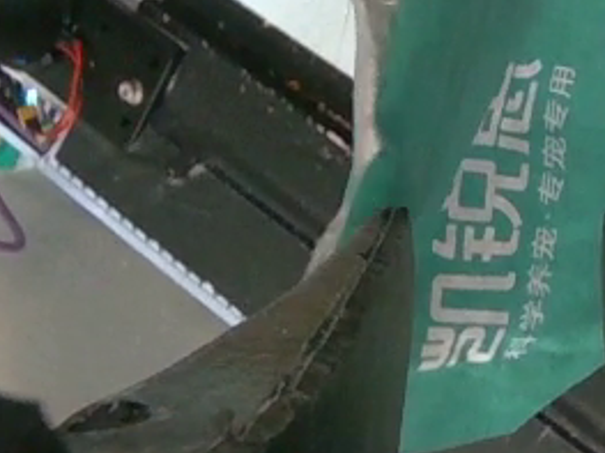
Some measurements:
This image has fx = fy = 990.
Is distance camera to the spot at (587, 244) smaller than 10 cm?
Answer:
No.
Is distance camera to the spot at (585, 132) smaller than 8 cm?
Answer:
No.
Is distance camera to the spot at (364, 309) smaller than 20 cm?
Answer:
Yes.
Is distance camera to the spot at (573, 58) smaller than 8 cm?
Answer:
No.
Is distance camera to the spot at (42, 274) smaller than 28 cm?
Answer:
No.
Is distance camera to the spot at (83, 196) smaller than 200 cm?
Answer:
Yes.
